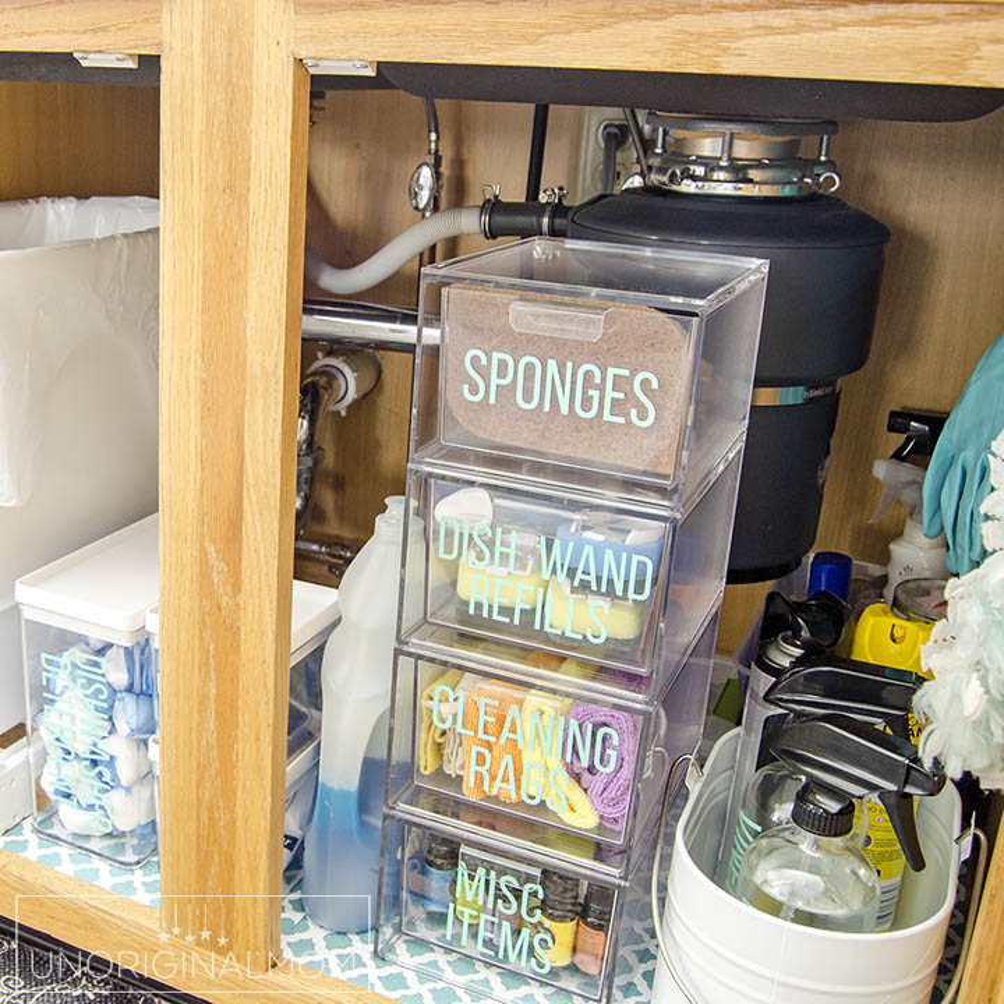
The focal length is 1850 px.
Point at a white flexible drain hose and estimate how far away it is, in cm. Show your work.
Pixel: (393, 251)
Edges: (317, 285), (480, 214)
Size in pixels = √((480 − 317)² + (285 − 214)²) = 178 px
Actual size ≈ 12.8 cm
Distance = focal length × actual size ÷ size in pixels = 1850 × 12.8 ÷ 178 = 133.0 cm
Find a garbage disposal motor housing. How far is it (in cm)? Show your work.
Pixel: (801, 297)
Edges: (729, 122), (809, 548)
Size in pixels = √((809 − 729)² + (548 − 122)²) = 433 px
Actual size ≈ 26.3 cm
Distance = focal length × actual size ÷ size in pixels = 1850 × 26.3 ÷ 433 = 112.4 cm
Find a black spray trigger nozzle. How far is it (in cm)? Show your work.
Pixel: (862, 769)
Edges: (789, 724), (912, 801)
Size in pixels = √((912 − 789)² + (801 − 724)²) = 145 px
Actual size ≈ 7.8 cm
Distance = focal length × actual size ÷ size in pixels = 1850 × 7.8 ÷ 145 = 99.5 cm
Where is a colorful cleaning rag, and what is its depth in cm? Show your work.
Pixel: (552, 762)
Edges: (530, 692), (579, 828)
Size in pixels = √((579 − 530)² + (828 − 692)²) = 145 px
Actual size ≈ 8.3 cm
Distance = focal length × actual size ÷ size in pixels = 1850 × 8.3 ÷ 145 = 105.9 cm
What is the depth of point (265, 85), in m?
0.959
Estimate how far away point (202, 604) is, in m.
1.051
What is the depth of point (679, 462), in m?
0.993
